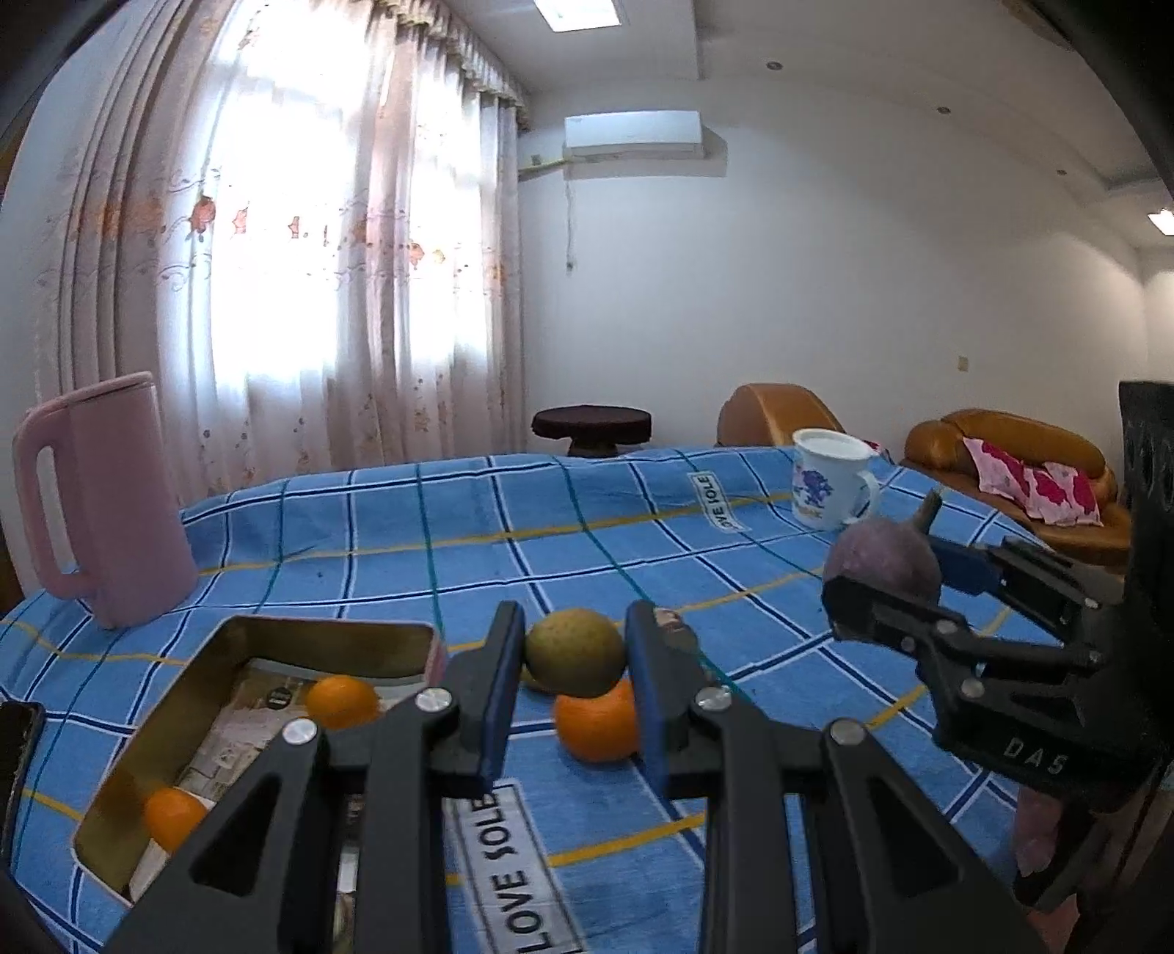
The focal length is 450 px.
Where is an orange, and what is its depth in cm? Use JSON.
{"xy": [336, 700], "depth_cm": 18.9}
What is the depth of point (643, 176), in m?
2.115
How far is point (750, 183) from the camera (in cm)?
198.1
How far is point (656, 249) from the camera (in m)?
2.258
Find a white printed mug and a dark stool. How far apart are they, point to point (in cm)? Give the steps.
White printed mug: at (833, 472), depth: about 42.5 cm
Dark stool: at (593, 428), depth: about 212.2 cm
Difference in the image plane: about 36.8 cm
Depth difference = 212.2 - 42.5 = 169.7 cm
Straight-line distance = sqrt(difference in the image plane^2 + depth difference^2) = sqrt(36.8^2 + 169.7^2) = 173.6 cm
